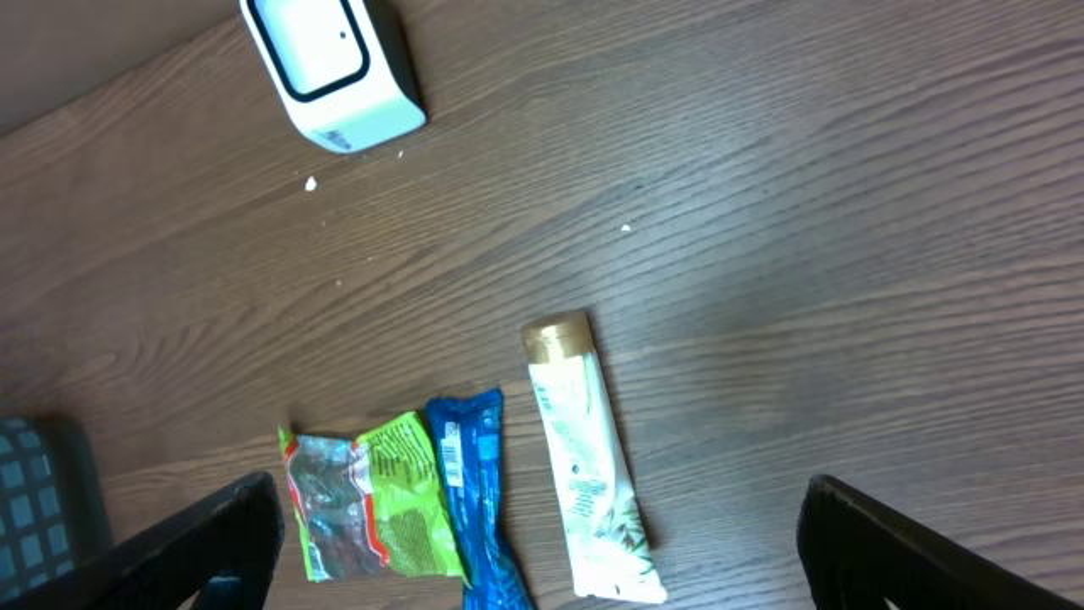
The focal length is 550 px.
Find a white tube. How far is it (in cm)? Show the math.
Pixel: (615, 575)
Edge pixels: (554, 474), (623, 454)
Size in pixels = √((623 − 554)² + (474 − 454)²) = 72 px
Real size ≈ 5.4 cm
Distance from the camera = focal length × real size ÷ size in pixels = 550 × 5.4 ÷ 72 = 41.2 cm
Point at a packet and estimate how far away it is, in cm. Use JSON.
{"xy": [370, 514], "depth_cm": 46.2}
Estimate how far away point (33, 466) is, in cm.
50.8
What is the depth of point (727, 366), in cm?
38.5
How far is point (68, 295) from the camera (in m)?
0.565
